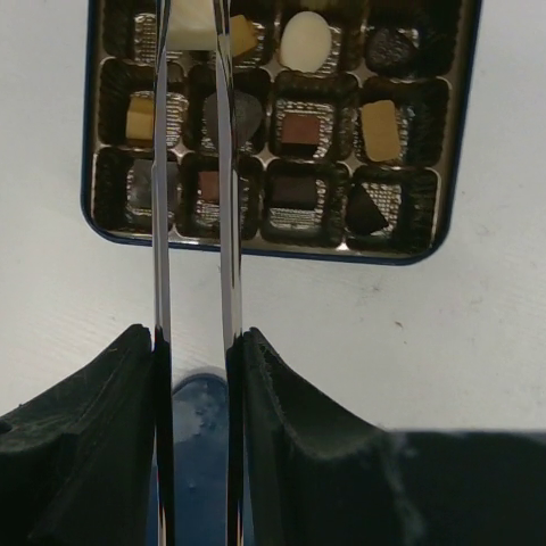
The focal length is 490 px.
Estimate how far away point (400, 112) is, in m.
0.266
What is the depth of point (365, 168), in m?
0.251
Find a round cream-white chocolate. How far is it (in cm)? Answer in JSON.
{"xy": [305, 42], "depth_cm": 26.2}
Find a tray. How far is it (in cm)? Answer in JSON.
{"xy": [405, 182], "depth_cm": 26.3}
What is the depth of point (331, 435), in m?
0.069
